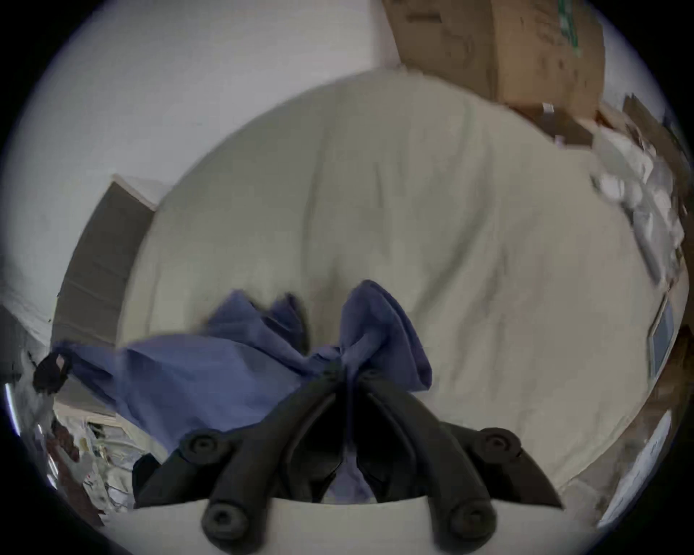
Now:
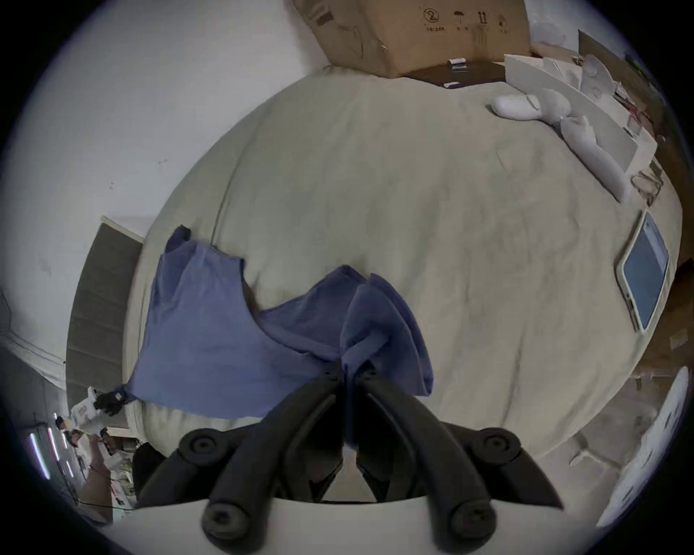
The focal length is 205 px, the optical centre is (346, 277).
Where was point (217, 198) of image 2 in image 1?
[296, 183]
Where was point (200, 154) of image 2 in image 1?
[240, 127]
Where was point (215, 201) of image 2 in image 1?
[295, 186]
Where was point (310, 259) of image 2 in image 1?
[493, 309]
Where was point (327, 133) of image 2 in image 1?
[462, 156]
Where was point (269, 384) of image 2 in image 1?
hidden
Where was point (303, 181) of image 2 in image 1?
[458, 207]
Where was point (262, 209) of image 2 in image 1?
[403, 223]
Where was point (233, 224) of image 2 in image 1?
[349, 229]
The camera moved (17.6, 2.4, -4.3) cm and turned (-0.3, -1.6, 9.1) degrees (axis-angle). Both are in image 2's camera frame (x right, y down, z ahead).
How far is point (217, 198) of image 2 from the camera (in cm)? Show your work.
In image 1: (296, 183)
Lens distortion: too large to triangulate
Depth ≈ 36.1 cm
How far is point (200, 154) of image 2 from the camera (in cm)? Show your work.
In image 1: (240, 127)
Lens distortion: too large to triangulate
Depth ≈ 73.8 cm
